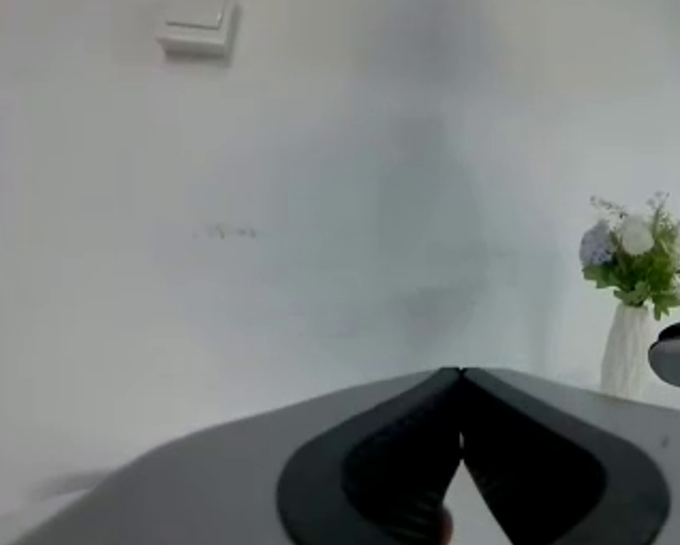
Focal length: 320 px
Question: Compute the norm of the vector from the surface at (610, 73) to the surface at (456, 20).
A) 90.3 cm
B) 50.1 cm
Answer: B

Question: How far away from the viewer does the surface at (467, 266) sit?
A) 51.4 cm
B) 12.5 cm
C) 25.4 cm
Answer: A

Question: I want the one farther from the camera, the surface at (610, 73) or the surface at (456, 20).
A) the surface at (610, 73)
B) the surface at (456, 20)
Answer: A

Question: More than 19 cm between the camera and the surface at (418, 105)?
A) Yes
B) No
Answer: A

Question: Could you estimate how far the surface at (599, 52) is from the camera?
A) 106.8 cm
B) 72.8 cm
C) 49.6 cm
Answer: C

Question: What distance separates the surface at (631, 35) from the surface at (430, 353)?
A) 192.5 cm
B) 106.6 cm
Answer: B

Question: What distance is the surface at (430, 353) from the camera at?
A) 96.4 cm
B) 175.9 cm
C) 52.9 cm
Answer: C

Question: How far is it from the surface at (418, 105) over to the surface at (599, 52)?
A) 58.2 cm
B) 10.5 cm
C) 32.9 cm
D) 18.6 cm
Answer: A

